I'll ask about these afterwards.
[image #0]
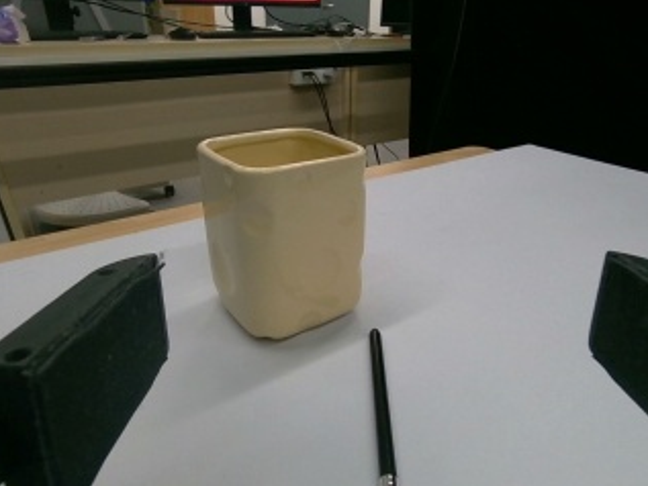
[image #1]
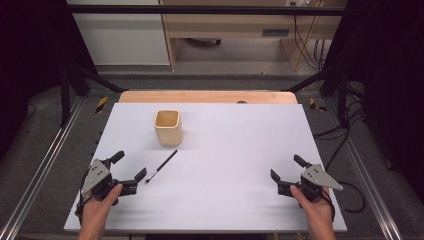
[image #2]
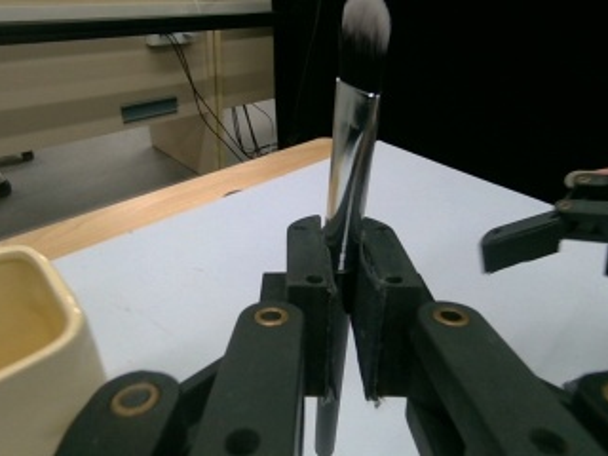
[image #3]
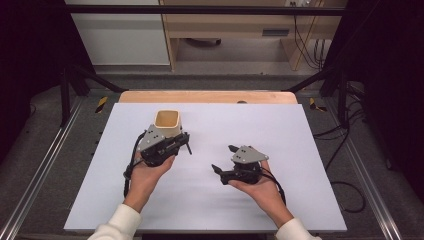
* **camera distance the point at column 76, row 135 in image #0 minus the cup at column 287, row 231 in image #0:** 105 centimeters
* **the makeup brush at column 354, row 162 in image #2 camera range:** 9 centimeters
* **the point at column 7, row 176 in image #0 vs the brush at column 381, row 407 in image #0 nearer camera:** The brush at column 381, row 407 in image #0
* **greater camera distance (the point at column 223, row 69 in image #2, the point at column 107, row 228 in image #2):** The point at column 223, row 69 in image #2
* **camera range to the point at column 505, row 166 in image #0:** 60 centimeters
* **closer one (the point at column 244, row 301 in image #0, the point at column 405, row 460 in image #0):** The point at column 405, row 460 in image #0
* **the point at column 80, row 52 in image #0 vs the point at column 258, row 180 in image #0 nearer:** The point at column 258, row 180 in image #0
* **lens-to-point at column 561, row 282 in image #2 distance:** 37 centimeters
